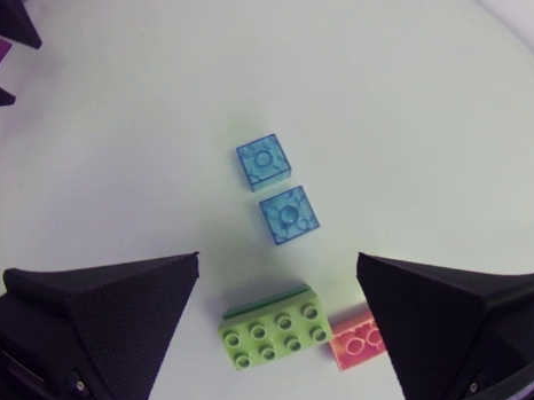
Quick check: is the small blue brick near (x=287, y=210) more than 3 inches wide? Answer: No
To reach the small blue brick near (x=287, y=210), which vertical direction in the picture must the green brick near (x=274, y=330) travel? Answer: Up
